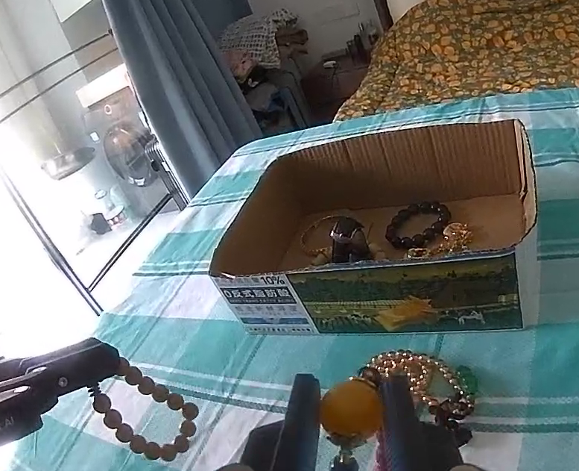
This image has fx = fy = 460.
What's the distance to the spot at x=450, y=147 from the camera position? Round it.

0.5 m

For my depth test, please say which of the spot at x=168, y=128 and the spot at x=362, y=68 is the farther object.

the spot at x=362, y=68

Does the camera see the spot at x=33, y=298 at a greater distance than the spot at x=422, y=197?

yes

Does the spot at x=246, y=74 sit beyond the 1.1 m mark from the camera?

yes

